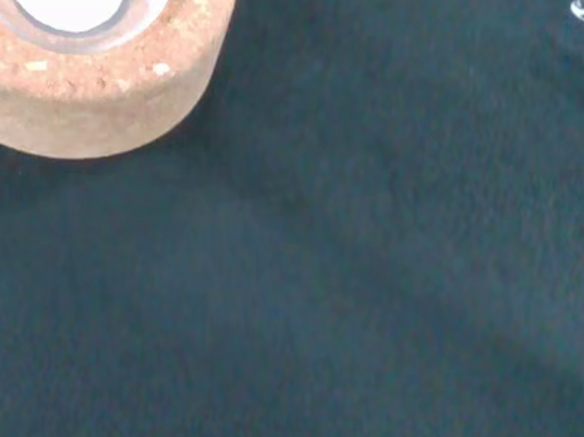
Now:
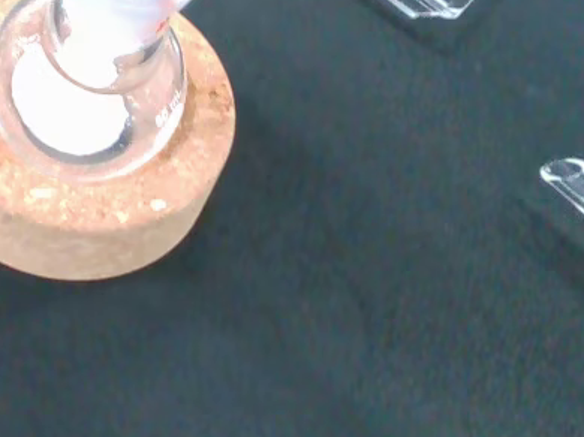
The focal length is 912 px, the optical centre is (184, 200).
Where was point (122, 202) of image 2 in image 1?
[122, 69]
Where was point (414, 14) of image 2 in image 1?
out of view
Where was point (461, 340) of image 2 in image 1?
[493, 189]
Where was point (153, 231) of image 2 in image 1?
[158, 97]
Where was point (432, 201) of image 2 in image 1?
[455, 48]
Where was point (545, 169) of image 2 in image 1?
[576, 4]
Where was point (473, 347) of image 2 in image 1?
[506, 195]
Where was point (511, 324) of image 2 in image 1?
[545, 168]
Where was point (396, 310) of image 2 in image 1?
[422, 164]
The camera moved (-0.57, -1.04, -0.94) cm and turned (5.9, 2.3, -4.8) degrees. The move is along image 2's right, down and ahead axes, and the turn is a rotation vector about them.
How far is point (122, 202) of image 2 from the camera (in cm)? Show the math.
In image 1: (122, 69)
Lens distortion: small
With the camera's turn undone = (122, 69) rotated by (-5.9, -2.3, 4.8) degrees = (93, 157)
Shift in y = 157 − 202 = -45 px
Pixels from centre = 157 − 200 = -43 px
Depth = (focal length × move down − pixels from centre × move ahead) ÷ shift = (912 × (-1.04) − (-43) × (-0.94)) ÷ (-45) = (-948.48 − 40.42) ÷ (-45) = -988.9 ÷ (-45) = 22.0 cm
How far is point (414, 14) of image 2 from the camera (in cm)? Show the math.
In image 1: out of view, so can't triangulate
Depth ≈ 31.4 cm
